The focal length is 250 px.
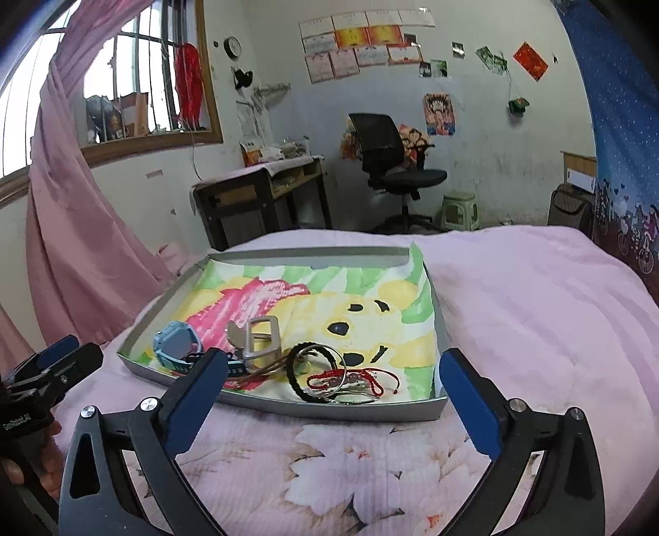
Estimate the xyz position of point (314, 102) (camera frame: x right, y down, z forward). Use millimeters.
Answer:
(-137, -1450, 1725)

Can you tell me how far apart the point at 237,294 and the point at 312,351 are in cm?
16.7

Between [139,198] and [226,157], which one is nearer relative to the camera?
[139,198]

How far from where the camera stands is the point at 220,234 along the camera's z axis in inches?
44.39

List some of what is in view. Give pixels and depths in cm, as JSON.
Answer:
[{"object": "pink bed", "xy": [535, 297], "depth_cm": 25.4}, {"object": "tray", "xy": [329, 407], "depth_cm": 16.4}]

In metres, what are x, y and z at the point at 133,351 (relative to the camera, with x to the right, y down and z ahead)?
(-0.248, 0.091, 0.236)

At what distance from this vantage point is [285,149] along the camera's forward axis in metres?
1.55

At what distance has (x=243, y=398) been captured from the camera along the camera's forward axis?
0.575 ft

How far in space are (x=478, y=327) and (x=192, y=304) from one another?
0.38 m

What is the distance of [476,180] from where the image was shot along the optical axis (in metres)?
1.80

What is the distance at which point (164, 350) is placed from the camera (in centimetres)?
21.4

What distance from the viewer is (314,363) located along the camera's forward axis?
0.23 meters

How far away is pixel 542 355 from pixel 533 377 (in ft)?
0.11

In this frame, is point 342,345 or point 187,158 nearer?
point 342,345

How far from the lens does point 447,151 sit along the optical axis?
1.74 m

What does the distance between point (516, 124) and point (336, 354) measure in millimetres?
2457

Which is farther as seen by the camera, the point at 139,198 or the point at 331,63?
the point at 331,63

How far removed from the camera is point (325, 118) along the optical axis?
5.864ft
